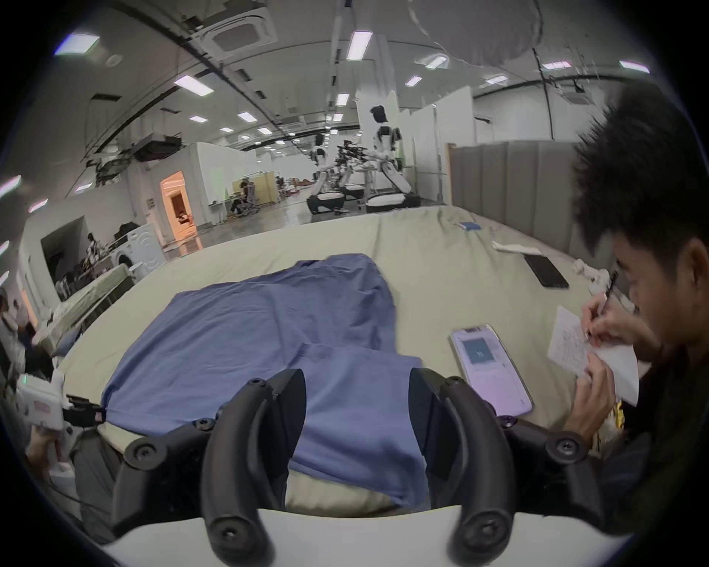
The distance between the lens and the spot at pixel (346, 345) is 28.9 cm.
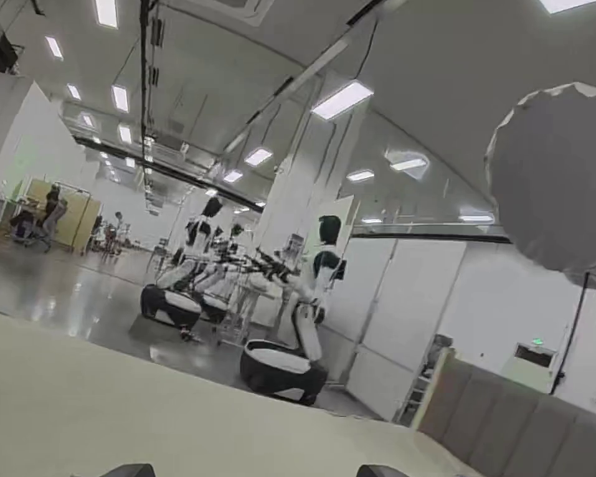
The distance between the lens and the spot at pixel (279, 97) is 665.6 cm.
